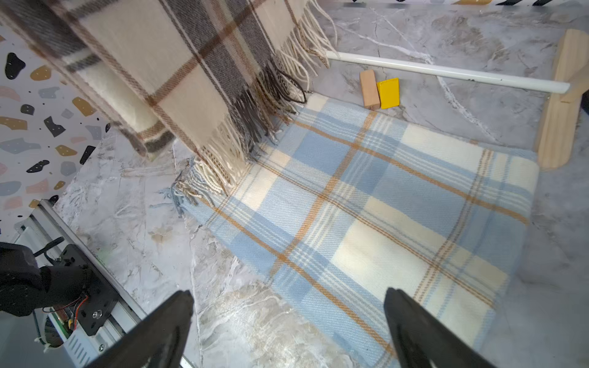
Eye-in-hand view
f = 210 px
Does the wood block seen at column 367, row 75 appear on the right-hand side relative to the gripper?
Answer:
Yes
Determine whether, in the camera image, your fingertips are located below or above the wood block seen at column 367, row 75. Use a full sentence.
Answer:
The fingertips appear below the wood block seen at column 367, row 75 in the camera image.
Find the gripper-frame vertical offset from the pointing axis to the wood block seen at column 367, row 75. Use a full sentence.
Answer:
To bring the jaws onto the wood block seen at column 367, row 75 vertically in the wrist view, the gripper should travel 83 mm up.
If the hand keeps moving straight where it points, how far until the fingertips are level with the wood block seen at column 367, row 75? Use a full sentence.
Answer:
The approach-axis offset between the TCP and the wood block seen at column 367, row 75 is 350 mm.
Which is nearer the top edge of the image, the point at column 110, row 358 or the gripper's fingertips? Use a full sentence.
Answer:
The gripper's fingertips are nearer the top of the image than the point at column 110, row 358.
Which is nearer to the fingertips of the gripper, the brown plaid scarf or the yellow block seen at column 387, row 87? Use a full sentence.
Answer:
Looking at the brown plaid scarf and the yellow block seen at column 387, row 87, the one closer to the robot's fingers is the brown plaid scarf.
